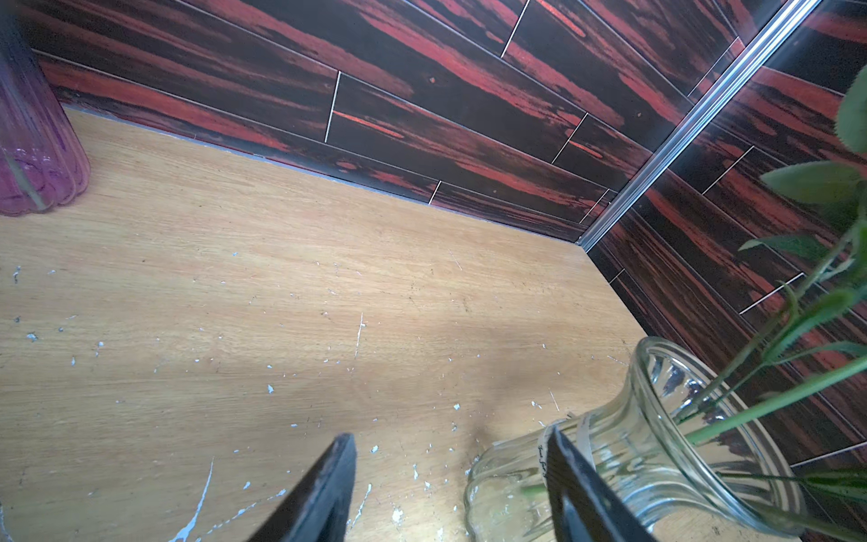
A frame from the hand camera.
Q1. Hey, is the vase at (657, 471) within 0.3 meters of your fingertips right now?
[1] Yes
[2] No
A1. [1]

